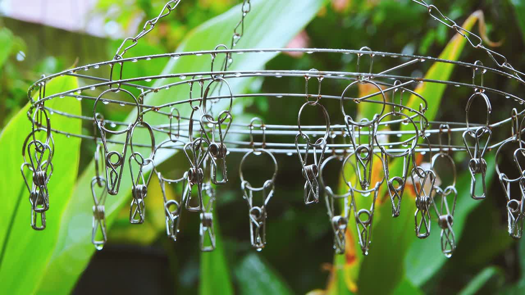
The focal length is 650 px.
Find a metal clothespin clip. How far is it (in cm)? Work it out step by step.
Position in the image: (476, 136)
Opposite edges: (478, 61), (478, 199)
Size in pixels = 199 − 61 = 138 px
Actual size ≈ 10.2 cm
Distance from the camera = focal length × actual size ÷ size in pixels = 650 × 10.2 ÷ 138 = 48.0 cm
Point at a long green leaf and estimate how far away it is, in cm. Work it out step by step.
Position in the image: (407, 203)
Opposite edges: (374, 291), (474, 12)
Size in pixels = √((474 − 374)² + (291 − 12)²) = 296 px
Actual size ≈ 31.7 cm
Distance from the camera = focal length × actual size ÷ size in pixels = 650 × 31.7 ÷ 296 = 69.6 cm
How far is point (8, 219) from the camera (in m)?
0.614
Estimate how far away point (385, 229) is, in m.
0.693
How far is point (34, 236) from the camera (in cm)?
63.0
